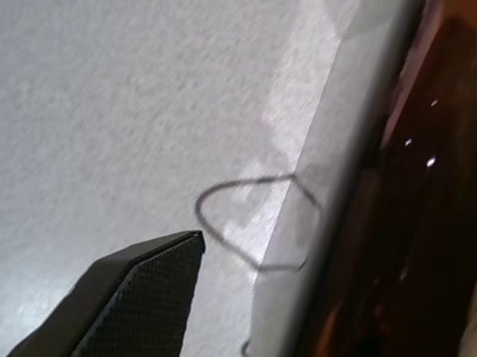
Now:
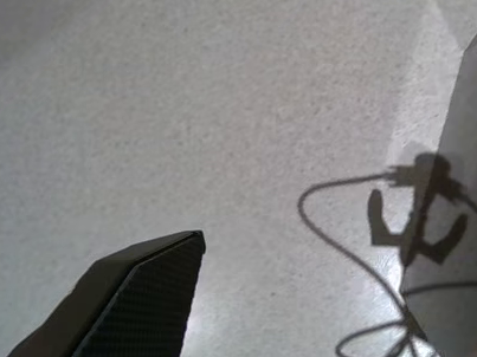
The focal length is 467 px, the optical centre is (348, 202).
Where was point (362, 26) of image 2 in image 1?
[239, 1]
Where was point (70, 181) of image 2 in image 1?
out of view
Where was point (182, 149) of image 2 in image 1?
[22, 112]
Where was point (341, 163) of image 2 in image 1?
[204, 145]
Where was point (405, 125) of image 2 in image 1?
[275, 111]
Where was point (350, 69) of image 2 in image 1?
[222, 45]
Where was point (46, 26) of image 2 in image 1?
out of view
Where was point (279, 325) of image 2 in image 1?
hidden
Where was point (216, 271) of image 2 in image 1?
[53, 252]
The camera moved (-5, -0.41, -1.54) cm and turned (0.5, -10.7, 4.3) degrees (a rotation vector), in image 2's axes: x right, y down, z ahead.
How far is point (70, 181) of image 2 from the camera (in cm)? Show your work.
In image 1: out of view, so can't triangulate
Depth ≈ 54.5 cm
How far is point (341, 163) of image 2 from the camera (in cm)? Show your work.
In image 1: (204, 145)
Lens distortion: small
Without the rotation = (204, 145) rotated by (-0.5, 10.7, -4.3) degrees = (292, 159)
Parallax in x = 292 - 341 = -49 px
Pixels from centre = 292 - 348 = -56 px
Depth = (focal length × move right - pixels from centre × move ahead) / parallax = (467 × (-5) - (-56) × (-1.54)) / (-49) = (-2335 - 86.24) / (-49) = -2421.24 / (-49) = 49.4 cm
